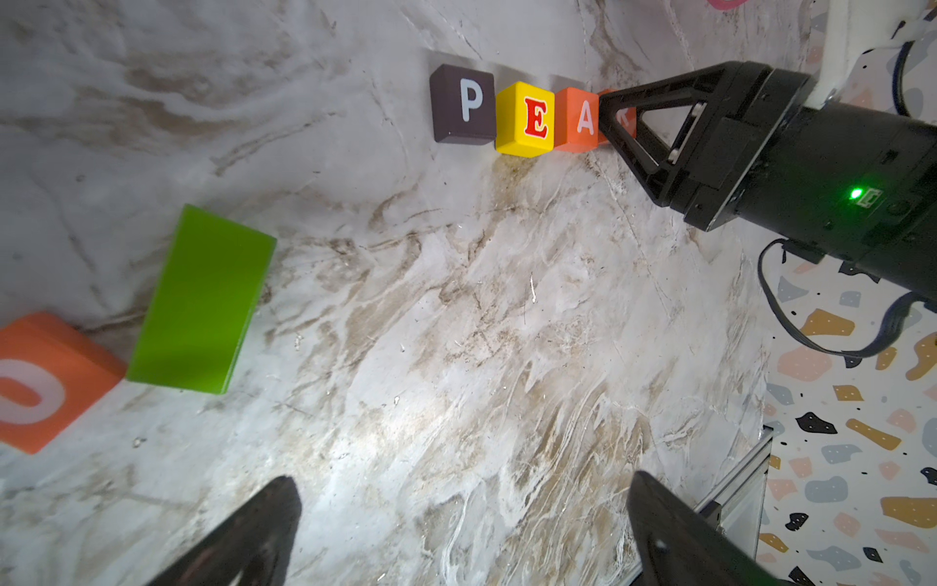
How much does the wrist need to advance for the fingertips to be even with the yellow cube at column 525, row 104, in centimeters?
13.3
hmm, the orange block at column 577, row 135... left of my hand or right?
right
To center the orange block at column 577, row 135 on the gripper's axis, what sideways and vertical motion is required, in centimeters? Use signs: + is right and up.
6.9, 8.3
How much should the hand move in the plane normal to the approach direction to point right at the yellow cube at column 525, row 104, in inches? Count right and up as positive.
1.3, 3.8
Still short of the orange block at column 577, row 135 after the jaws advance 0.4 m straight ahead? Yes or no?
No.
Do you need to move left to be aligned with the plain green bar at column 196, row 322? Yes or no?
Yes.
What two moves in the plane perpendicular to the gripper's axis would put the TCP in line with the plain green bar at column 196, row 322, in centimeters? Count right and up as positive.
-9.5, 2.9
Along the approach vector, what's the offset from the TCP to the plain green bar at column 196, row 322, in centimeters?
4.0
